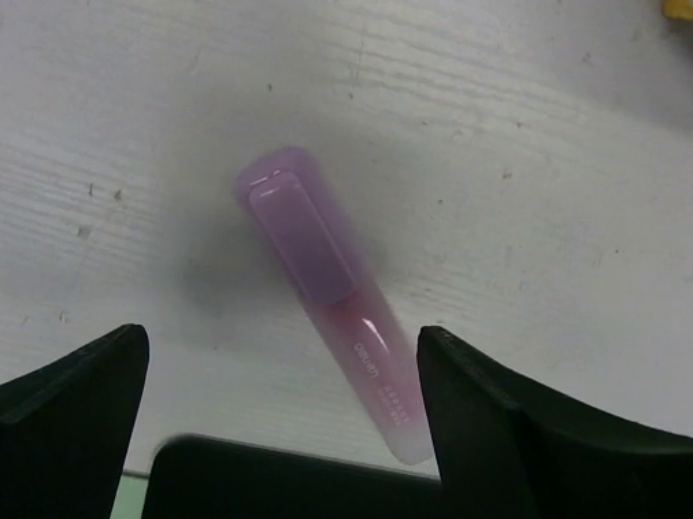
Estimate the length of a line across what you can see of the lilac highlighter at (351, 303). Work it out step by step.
Actual size ≈ 2.3 cm
Opposite edges: (315, 325), (377, 288)
Apparent size = √((377 − 315)² + (325 − 288)²) = 72 px
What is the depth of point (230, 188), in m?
0.161
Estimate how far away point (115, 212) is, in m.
0.162
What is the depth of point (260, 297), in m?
0.175
